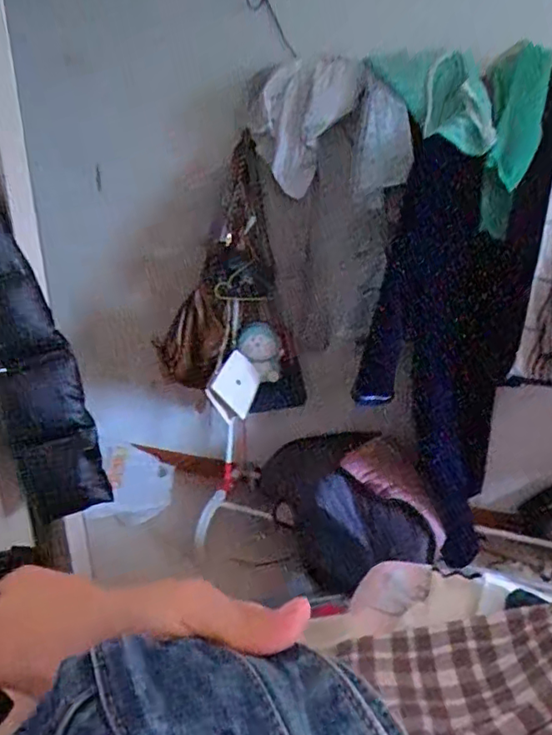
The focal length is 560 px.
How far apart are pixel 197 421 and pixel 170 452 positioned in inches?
11.30

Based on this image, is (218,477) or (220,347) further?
(218,477)

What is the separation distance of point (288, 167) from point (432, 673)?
4.715 feet

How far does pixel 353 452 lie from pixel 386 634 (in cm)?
104.6

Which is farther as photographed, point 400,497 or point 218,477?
point 218,477

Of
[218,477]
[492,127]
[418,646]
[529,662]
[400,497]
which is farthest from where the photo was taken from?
[218,477]

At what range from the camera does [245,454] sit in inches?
77.20

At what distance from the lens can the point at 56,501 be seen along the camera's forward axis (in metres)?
0.940

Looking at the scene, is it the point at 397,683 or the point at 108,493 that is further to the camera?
the point at 108,493

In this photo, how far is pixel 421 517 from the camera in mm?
1544

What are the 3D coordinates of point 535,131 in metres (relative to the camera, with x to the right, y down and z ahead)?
(0.648, -0.590, 1.402)

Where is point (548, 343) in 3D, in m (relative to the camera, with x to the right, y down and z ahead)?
(0.729, -0.064, 1.505)

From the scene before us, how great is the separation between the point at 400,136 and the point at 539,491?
1.184 meters

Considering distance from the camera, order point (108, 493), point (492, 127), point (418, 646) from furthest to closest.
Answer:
point (492, 127), point (108, 493), point (418, 646)

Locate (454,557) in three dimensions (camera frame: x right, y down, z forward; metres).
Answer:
(0.618, 0.655, 1.942)

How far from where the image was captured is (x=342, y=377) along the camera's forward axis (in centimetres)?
183.2

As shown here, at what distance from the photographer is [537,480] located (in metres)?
1.811

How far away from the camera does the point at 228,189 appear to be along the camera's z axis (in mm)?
1730

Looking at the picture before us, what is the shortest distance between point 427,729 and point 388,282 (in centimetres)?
124.5

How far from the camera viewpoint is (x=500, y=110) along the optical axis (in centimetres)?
136.3

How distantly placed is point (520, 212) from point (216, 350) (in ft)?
3.191

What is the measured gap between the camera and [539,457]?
1.801 m

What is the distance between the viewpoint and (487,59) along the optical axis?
4.403ft
